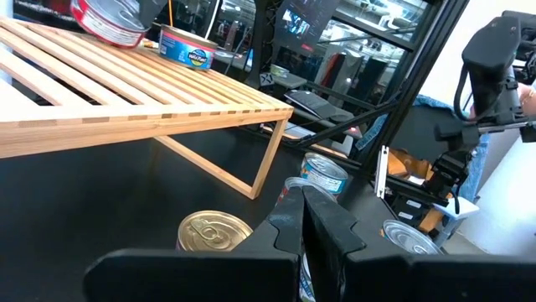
1. Which way to the small tin @ (404, 236) from the tool tip, left or right?
right
2. From the wrist camera, does the gold-lidded can @ (213, 231) show up left or right of the gripper?
left
3. How far should the end effector advance along its axis to be level with the small tin @ (404, 236)?
21.8 cm
4. how far till the fingertips are even with the gold-lidded can @ (213, 231)
14.4 cm
